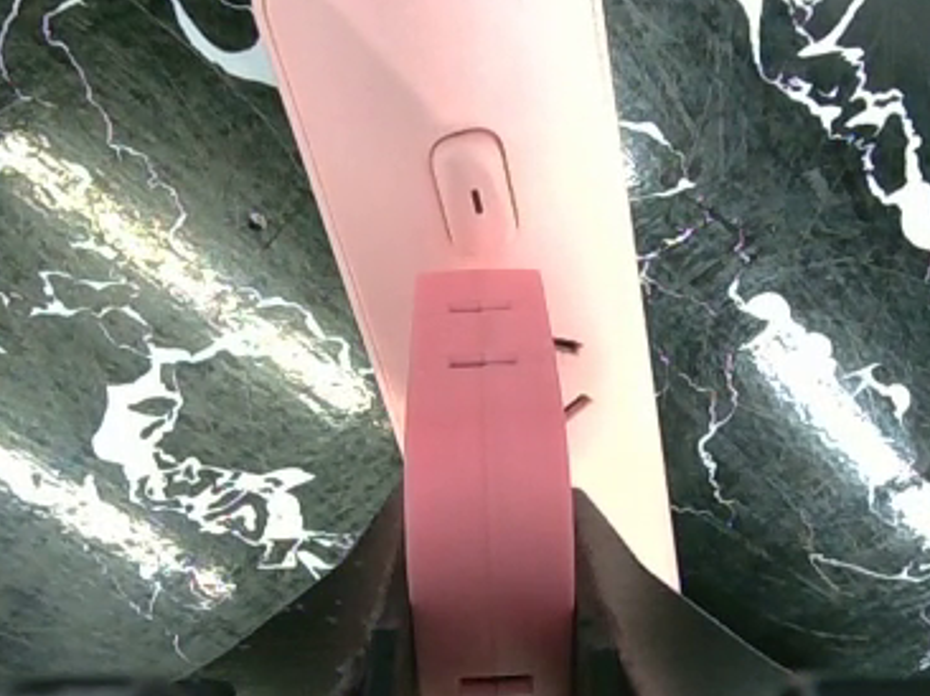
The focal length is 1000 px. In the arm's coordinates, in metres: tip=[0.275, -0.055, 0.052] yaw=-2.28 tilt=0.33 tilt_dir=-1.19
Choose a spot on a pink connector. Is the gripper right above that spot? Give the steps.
Pink connector: at (486, 448)
Where the gripper would land: (493, 511)
Gap right in the image ≈ -0.005 m
Gap up in the image ≈ 0.034 m
Image right, in the arm's axes = (cos(yaw), sin(yaw)) = (cos(-2.28), sin(-2.28)) = (-0.651, -0.759)
Image up, in the arm's axes = (-sin(yaw), cos(yaw)) = (0.759, -0.651)
Move = gap right × image right + gap up × image up = -0.005 × (-0.651, -0.759) + 0.034 × (0.759, -0.651) = (0.029, -0.018) m
New position = tip + move = (0.275, -0.055) + (0.029, -0.018) = (0.304, -0.073) m
Length of the move = √(0.029² + (-0.018)²) = 0.034 m
Lined up (within 0.02 m)? 0.034 ≥ 0.02, so no
